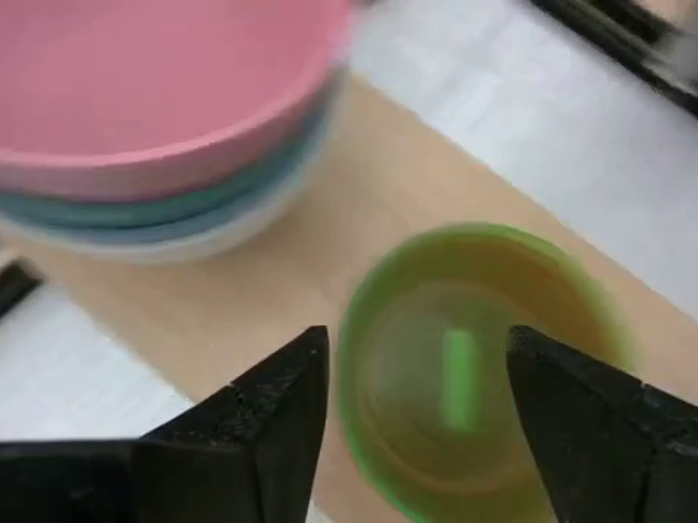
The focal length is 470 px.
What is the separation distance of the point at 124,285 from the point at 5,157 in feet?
0.427

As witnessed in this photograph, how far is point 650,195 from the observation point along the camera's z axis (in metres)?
0.456

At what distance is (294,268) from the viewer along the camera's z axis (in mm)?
247

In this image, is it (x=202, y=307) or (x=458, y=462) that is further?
(x=202, y=307)

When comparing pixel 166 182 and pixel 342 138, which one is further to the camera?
pixel 342 138

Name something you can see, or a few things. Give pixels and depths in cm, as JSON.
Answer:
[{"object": "green bowl", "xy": [473, 369], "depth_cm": 21.7}]

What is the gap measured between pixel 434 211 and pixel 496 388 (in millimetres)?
106

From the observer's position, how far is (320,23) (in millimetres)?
160

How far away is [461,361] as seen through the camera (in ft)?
0.713

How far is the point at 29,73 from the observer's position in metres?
0.179

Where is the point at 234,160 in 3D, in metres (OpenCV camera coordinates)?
(-0.033, -0.030, 0.142)

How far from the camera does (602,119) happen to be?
1.578 feet

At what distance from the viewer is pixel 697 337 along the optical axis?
252 millimetres

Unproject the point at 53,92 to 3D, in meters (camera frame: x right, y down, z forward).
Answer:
(-0.110, -0.063, 0.182)

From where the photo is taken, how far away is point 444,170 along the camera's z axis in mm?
279

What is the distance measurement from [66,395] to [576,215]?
459 mm

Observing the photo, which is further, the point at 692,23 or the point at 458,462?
the point at 692,23

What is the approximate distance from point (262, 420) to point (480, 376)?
0.564 ft
